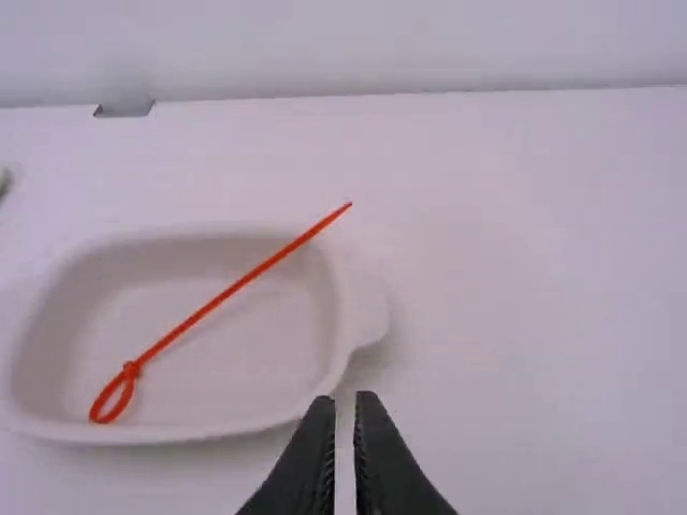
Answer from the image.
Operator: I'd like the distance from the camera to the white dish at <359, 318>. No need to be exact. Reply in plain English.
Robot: The white dish at <359, 318> sits 25 centimeters from the camera.
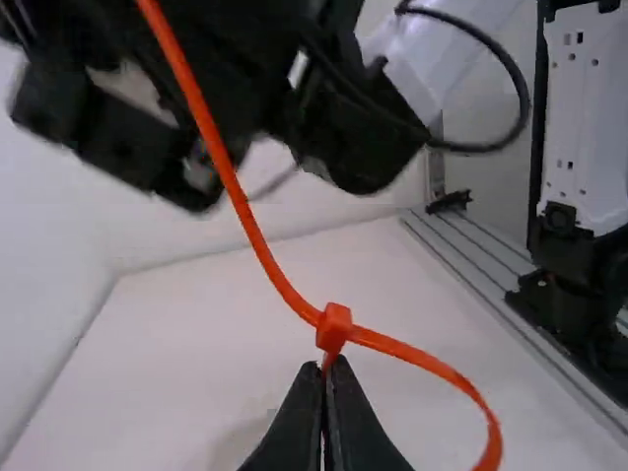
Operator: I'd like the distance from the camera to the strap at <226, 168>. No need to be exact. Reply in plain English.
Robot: The strap at <226, 168> sits 11 centimeters from the camera.
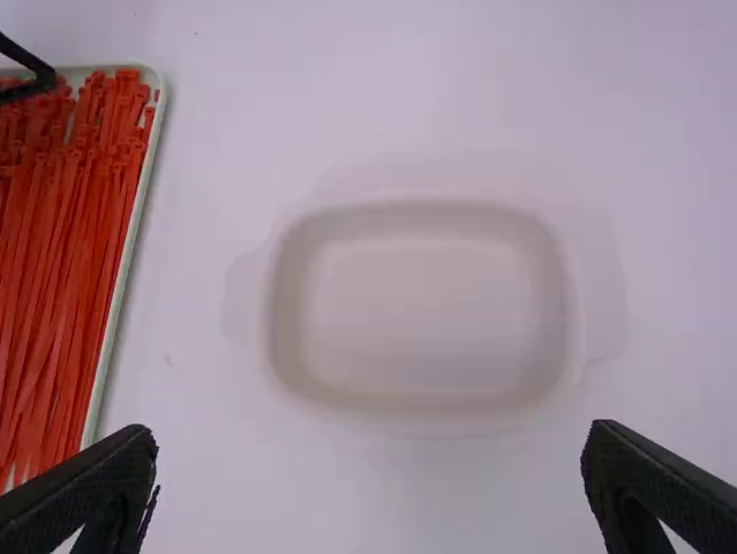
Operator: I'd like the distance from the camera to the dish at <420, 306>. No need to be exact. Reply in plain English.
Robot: The dish at <420, 306> sits 31 centimeters from the camera.
